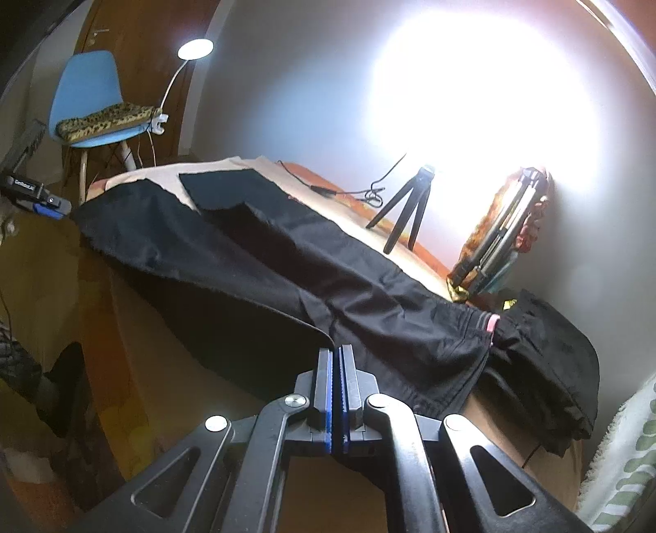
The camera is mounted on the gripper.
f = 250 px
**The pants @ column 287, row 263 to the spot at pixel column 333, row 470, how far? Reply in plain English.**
From the pants @ column 287, row 263 to the spot at pixel column 333, row 470 it is 246 mm.

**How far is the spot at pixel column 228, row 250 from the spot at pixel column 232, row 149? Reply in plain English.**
As the crow flies, the spot at pixel column 228, row 250 to the spot at pixel column 232, row 149 is 1121 mm.

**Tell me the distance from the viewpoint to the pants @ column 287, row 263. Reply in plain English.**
The depth of the pants @ column 287, row 263 is 326 mm.

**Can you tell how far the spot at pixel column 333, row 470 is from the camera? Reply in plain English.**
Seen from the camera, the spot at pixel column 333, row 470 lies at a depth of 175 mm.

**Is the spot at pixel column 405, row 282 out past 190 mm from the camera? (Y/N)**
Y

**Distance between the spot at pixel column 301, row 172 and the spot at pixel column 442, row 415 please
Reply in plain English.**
The segment joining the spot at pixel column 301, row 172 and the spot at pixel column 442, row 415 has a length of 730 mm.

